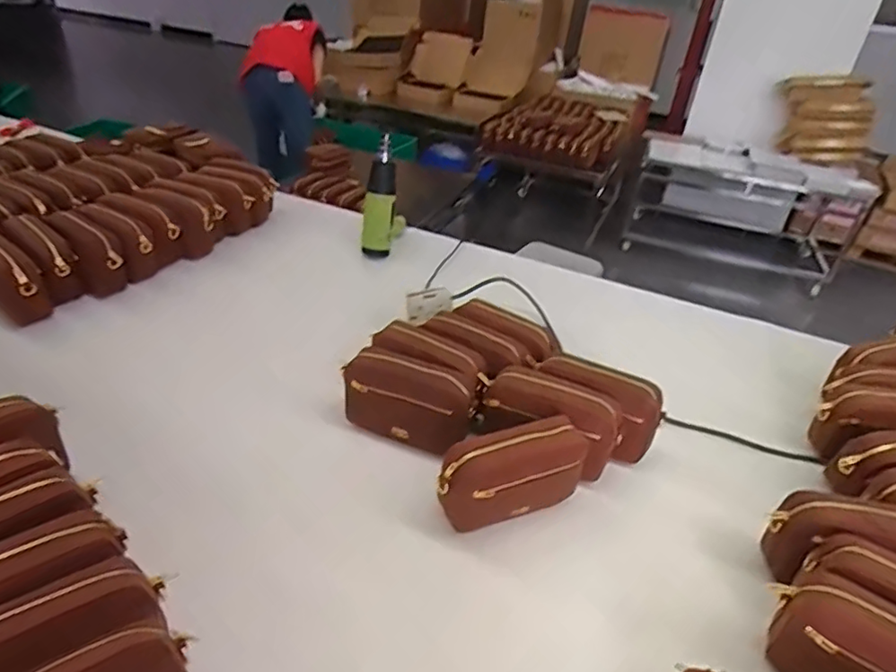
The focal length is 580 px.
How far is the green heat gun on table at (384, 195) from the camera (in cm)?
141.5
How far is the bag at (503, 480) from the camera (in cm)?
76.1
